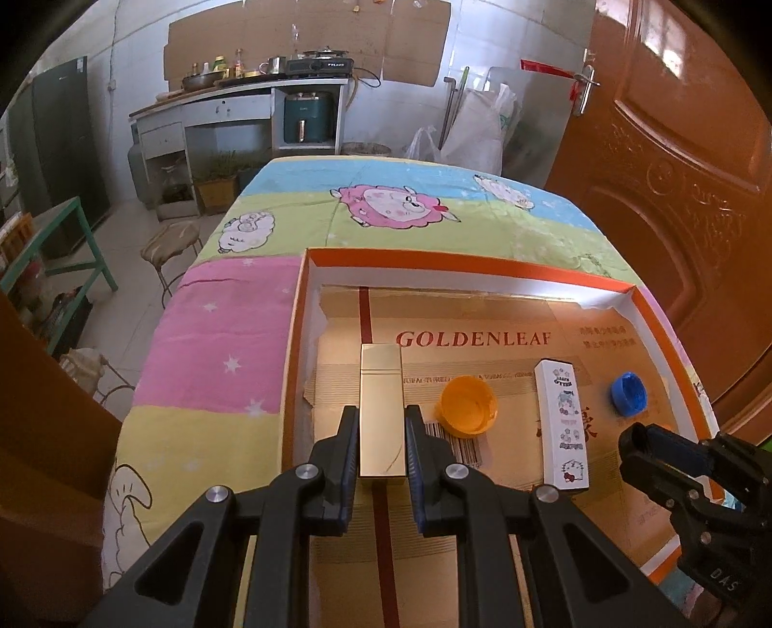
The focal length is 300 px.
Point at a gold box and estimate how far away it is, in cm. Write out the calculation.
Location: (381, 408)
Opposite edges: (359, 411), (404, 410)
Apparent span = √((404 − 359)² + (411 − 410)²) = 45 px
Actual span ≈ 1.8 cm
Depth = focal length × actual span / apparent span = 300 × 1.8 / 45 = 12.0 cm
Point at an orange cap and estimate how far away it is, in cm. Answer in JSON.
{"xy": [467, 406], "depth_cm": 13.6}
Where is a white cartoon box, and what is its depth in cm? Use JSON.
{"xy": [562, 425], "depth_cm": 13.0}
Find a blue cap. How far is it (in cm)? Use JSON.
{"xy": [628, 394], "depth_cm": 15.0}
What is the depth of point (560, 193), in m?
0.735
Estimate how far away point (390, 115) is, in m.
1.420
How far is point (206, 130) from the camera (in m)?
1.133
